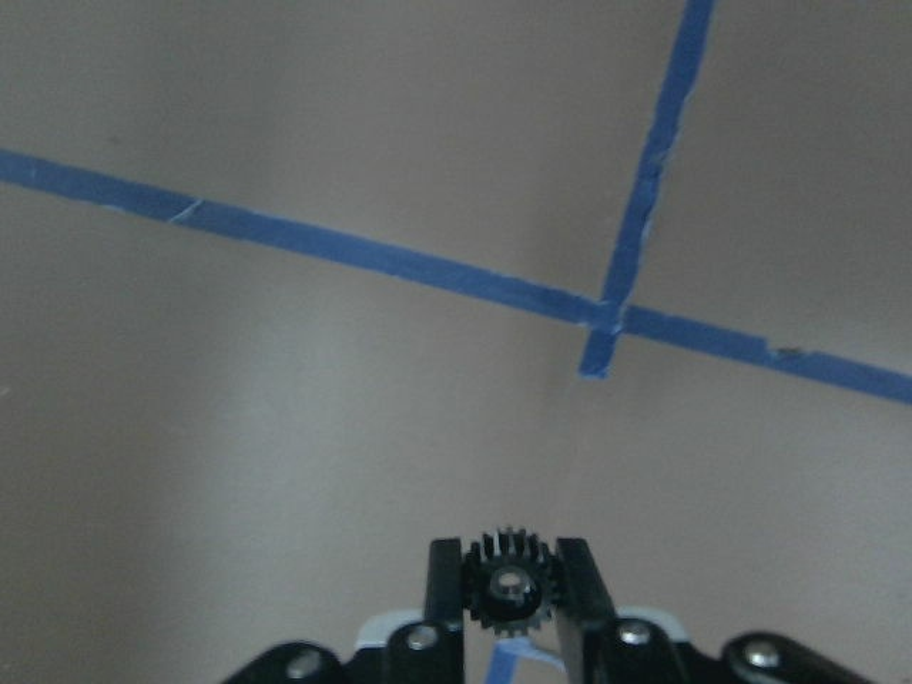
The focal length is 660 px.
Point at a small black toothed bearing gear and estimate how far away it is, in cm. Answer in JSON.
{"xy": [508, 569], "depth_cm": 14.7}
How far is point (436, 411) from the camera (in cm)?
22.4
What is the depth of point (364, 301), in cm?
21.6
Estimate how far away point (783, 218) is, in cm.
21.5
